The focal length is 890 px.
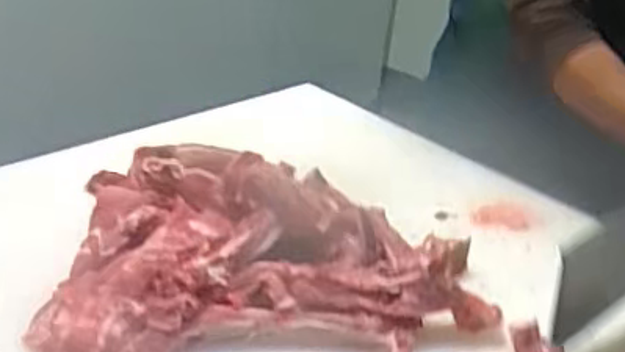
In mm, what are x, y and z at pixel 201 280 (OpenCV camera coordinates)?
(-94, 89, 750)

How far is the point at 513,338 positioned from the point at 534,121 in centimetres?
49.8

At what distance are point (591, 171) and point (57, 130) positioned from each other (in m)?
0.728

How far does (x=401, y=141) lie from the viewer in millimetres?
1127

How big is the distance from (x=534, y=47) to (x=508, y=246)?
0.276 m

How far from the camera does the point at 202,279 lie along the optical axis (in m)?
0.752

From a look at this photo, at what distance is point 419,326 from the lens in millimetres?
791

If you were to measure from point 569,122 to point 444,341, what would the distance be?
49.8 centimetres

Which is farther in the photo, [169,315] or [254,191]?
[254,191]

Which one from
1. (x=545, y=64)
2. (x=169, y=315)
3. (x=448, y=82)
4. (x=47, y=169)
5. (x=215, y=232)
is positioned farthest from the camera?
(x=448, y=82)

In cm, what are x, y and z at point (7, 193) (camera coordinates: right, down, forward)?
(-32.9, 1.9, 94.9)

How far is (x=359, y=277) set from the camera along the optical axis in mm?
785

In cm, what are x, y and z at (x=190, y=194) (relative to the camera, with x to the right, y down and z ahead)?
(-11.6, 1.8, 83.9)

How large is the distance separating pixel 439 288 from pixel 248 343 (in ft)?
0.579

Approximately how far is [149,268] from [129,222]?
0.089 metres

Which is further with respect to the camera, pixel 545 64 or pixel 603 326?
pixel 545 64

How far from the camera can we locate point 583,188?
1284 mm

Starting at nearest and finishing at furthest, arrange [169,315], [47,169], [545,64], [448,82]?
[169,315], [47,169], [545,64], [448,82]

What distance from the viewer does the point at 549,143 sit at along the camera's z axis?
1.234m

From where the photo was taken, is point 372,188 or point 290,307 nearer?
point 290,307

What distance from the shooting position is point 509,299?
0.922 m

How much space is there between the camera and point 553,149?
48.85 inches

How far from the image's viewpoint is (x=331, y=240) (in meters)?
0.815
